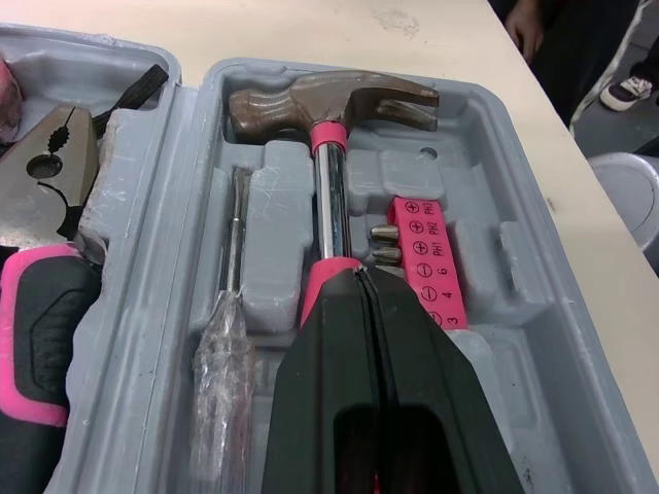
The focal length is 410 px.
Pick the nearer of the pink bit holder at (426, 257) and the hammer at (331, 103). The nearer to the camera, of the pink bit holder at (426, 257) and the hammer at (331, 103), is the pink bit holder.
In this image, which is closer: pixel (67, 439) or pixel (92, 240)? Looking at pixel (67, 439) and pixel (92, 240), the camera sits closer to pixel (67, 439).
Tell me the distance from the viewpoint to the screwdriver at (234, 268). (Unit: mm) The distance between the lens and the screwdriver at (234, 268) is 116mm.
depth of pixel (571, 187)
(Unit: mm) The distance between the lens and pixel (571, 187) is 161mm.
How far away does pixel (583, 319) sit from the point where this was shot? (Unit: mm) Pixel (583, 319) appears at a camera distance of 115mm.
